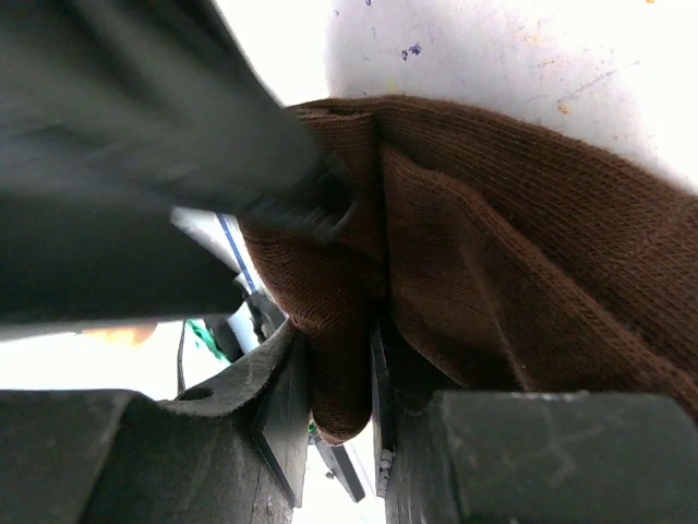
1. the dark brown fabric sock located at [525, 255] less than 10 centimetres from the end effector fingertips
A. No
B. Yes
B.
